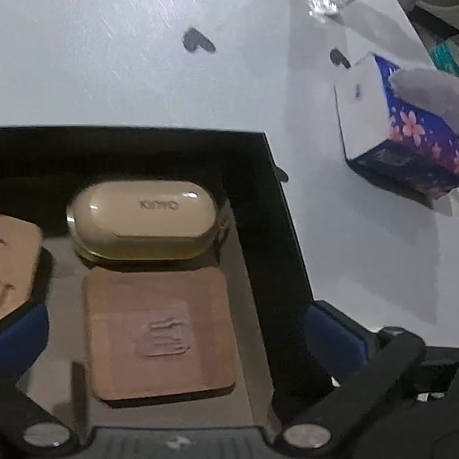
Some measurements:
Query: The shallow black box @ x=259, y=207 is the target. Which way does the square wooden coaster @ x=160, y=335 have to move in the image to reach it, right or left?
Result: right
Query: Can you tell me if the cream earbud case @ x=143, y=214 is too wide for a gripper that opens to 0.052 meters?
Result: No.
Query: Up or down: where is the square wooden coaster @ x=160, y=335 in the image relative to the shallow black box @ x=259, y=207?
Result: down
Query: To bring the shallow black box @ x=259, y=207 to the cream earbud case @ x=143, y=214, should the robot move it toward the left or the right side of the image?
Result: left
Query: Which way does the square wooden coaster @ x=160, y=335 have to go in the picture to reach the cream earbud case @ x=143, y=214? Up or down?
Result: up
